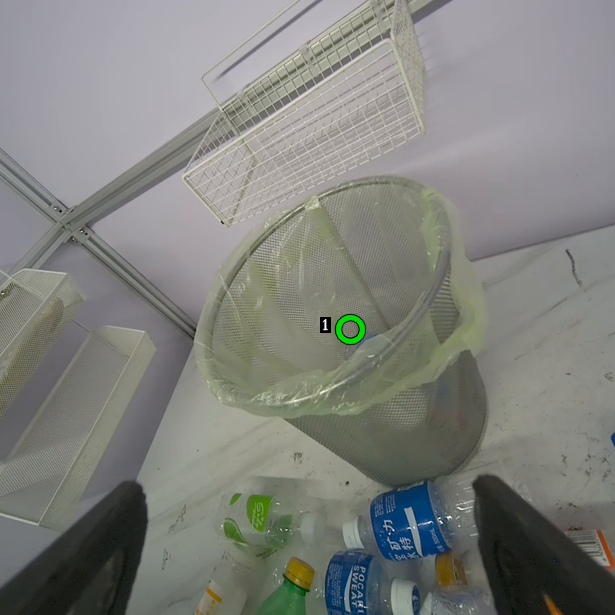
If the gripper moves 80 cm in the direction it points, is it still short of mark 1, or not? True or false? false
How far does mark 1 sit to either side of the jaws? 7.5 cm to the right
